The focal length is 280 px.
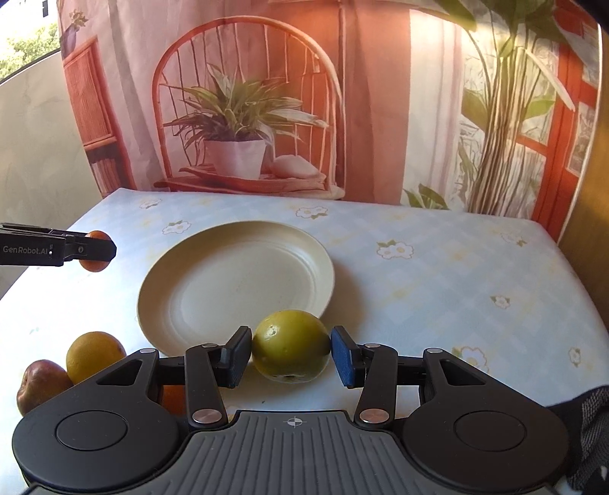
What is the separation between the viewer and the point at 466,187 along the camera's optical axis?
0.45 meters

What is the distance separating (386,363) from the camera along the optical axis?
83mm

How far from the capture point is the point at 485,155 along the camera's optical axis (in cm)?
39.0

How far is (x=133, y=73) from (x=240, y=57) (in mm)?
270

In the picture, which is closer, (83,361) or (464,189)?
(83,361)

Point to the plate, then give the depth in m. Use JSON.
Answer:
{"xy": [236, 282], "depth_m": 0.296}

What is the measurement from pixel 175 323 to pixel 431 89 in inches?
19.40

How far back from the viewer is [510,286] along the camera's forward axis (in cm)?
25.8

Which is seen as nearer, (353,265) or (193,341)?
(193,341)

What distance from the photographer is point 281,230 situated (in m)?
0.33

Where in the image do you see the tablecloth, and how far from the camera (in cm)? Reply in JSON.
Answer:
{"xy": [438, 289], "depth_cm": 27.1}

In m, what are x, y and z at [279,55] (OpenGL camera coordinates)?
(-0.023, 0.352, -0.381)

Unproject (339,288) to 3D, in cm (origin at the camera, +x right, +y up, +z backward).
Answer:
(4.7, -2.3, -28.5)

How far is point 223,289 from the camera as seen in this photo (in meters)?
0.29

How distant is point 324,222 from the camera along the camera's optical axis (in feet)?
1.26

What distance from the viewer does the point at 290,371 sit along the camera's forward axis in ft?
0.42

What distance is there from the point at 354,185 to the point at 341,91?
0.18 meters

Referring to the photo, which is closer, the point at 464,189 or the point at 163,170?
the point at 464,189

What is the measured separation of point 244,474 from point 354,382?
0.06 metres
